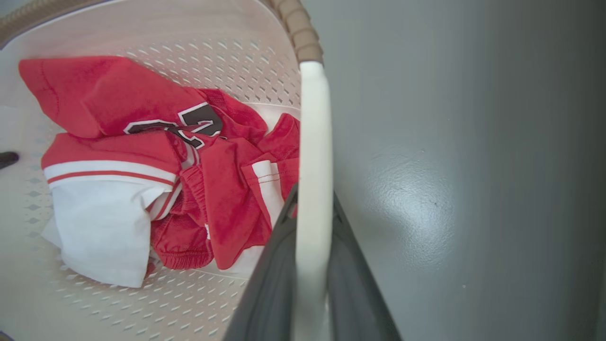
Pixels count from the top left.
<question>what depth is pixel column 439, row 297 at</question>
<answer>Depth: 8.9 inches.</answer>
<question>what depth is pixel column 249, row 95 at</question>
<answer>Depth: 8.3 inches.</answer>
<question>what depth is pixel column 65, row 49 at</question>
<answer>Depth: 6.3 inches.</answer>
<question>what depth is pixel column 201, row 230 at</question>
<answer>Depth: 8.4 inches.</answer>
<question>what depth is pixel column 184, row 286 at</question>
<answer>Depth: 8.3 inches.</answer>
